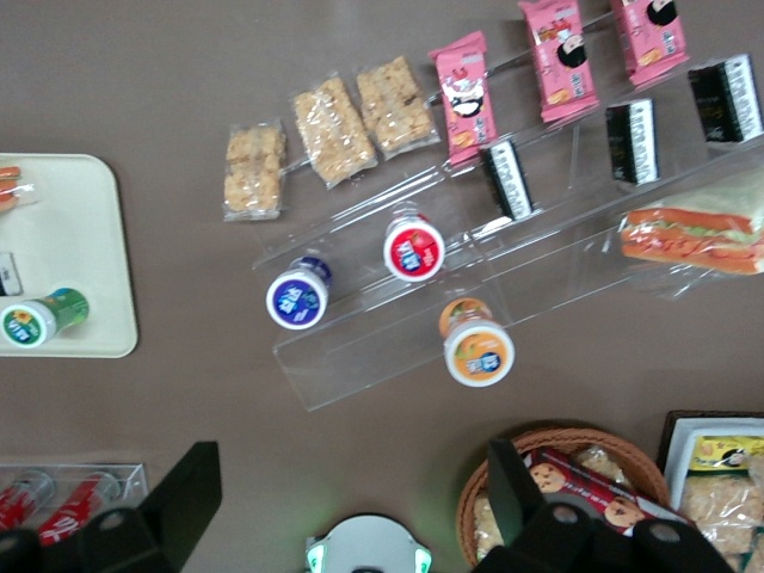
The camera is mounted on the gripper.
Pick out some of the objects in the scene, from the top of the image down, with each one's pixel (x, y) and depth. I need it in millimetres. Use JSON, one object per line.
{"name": "pink snack packet", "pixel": [651, 32], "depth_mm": 460}
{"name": "pink snack packet", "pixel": [461, 67], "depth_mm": 474}
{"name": "pink snack packet", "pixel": [567, 87], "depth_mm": 475}
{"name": "wrapped sandwich", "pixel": [720, 226], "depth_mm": 342}
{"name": "white tray", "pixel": [73, 236], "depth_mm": 586}
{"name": "clear acrylic display stand", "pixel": [376, 327], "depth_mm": 617}
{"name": "white tray", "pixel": [687, 431], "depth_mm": 617}
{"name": "brown wicker basket", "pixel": [642, 473], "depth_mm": 611}
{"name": "red cookie package", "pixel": [560, 478], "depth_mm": 575}
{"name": "clear acrylic display stand", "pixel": [131, 479], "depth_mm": 675}
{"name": "red soda can", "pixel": [99, 488], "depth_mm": 642}

